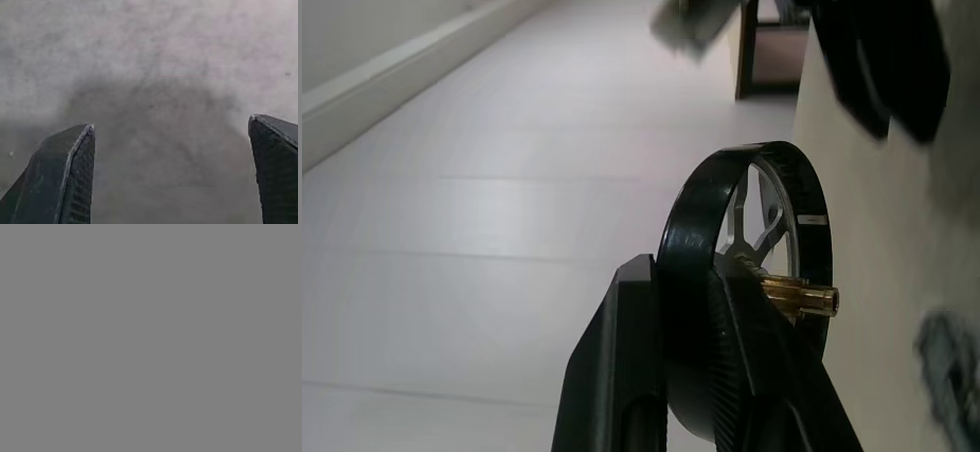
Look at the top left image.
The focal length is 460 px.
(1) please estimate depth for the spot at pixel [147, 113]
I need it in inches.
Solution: 5.4 in
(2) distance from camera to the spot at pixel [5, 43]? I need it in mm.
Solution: 151 mm
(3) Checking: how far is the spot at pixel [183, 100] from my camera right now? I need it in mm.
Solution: 141 mm
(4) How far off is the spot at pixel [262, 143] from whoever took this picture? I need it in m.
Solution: 0.093 m
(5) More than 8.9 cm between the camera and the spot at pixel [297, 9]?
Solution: yes
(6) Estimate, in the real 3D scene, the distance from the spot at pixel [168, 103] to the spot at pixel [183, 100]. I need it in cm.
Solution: 0.5 cm
